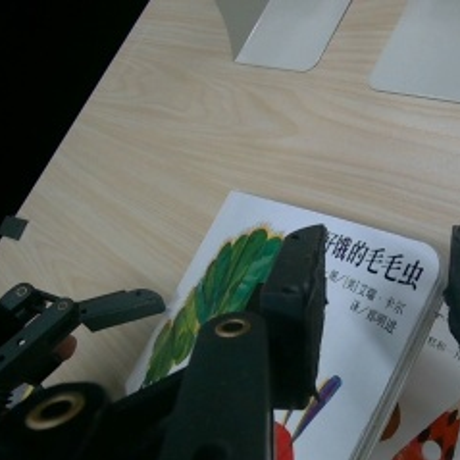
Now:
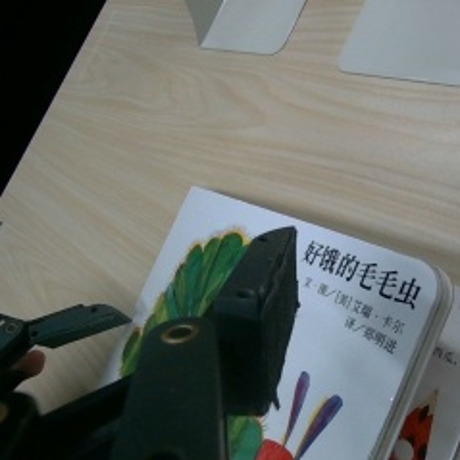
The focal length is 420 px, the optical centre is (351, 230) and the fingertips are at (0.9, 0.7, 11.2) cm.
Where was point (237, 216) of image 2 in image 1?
[266, 214]
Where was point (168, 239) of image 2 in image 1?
[205, 240]
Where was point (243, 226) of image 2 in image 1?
[269, 222]
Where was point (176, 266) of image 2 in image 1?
[208, 262]
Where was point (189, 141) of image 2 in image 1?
[222, 148]
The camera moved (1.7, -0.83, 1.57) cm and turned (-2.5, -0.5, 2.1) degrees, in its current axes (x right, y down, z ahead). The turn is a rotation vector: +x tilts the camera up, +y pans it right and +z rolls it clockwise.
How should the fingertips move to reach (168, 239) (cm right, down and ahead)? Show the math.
Same point in image 1: (205, 240)
Lens distortion: small
Without the rotation = (205, 240) rotated by (2.5, 0.5, -2.1) degrees = (209, 227)
Parallax in x = 209 − 168 = 41 px
Pixels from centre = 209 − 351 = -142 px
Depth = (focal length × move right − pixels from centre × move ahead) ÷ parallax = (420 × 1.7 − (-142) × 1.57) ÷ 41 = (714 − (-222.94)) ÷ 41 = 936.94 ÷ 41 = 22.9 cm
Right of the camera = (x − centre x) × depth ÷ focal length = (168 − 351) × 22.9 ÷ 420 = -10.0 cm
Down from the camera = (y − centre y) × depth ÷ focal length = (239 − 230) × 22.9 ÷ 420 = 0.5 cm
From the fingertips = (right, down, depth) − fingertips = (-10.0, 0.5, 22.9) − (0.9, 0.7, 11.2) = (-10.9, -0.2, 11.7) cm
Between the fingers? no
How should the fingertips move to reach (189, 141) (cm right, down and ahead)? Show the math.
Same point in image 1: (222, 148)
Lens distortion: small
Without the rotation = (222, 148) rotated by (2.5, 0.5, -2.1) degrees = (222, 134)
Parallax in x = 222 − 189 = 33 px
Pixels from centre = 222 − 351 = -129 px
Depth = (focal length × move right − pixels from centre × move ahead) ÷ parallax = (420 × 1.7 − (-129) × 1.57) ÷ 33 = (714 − (-202.53)) ÷ 33 = 916.53 ÷ 33 = 27.8 cm
Right of the camera = (x − centre x) × depth ÷ focal length = (189 − 351) × 27.8 ÷ 420 = -10.7 cm
Down from the camera = (y − centre y) × depth ÷ focal length = (141 − 230) × 27.8 ÷ 420 = -5.9 cm
From the fingertips = (right, down, depth) − fingertips = (-10.7, -5.9, 27.8) − (0.9, 0.7, 11.2) = (-11.6, -6.6, 16.6) cm
Between the fingers? no
